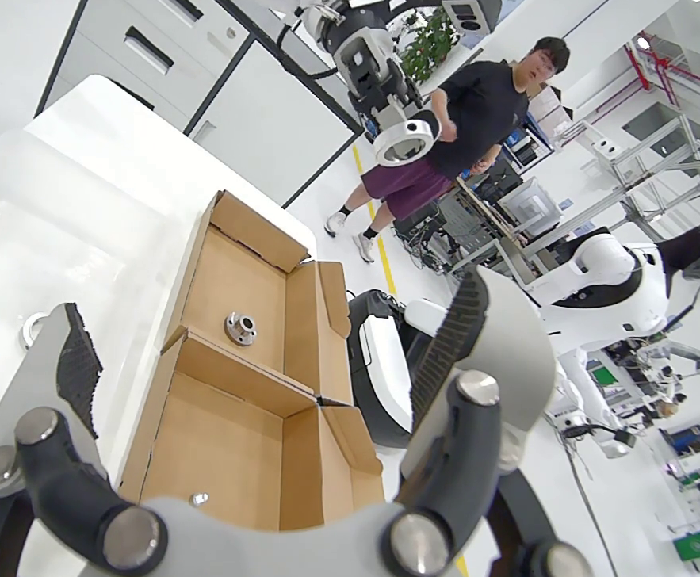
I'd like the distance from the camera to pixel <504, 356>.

around 9.1 cm

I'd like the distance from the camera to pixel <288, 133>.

around 105.4 cm

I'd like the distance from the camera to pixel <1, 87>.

around 129.1 cm

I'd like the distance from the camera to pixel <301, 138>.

around 106.9 cm

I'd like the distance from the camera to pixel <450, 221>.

around 456.6 cm

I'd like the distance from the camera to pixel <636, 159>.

around 449.5 cm

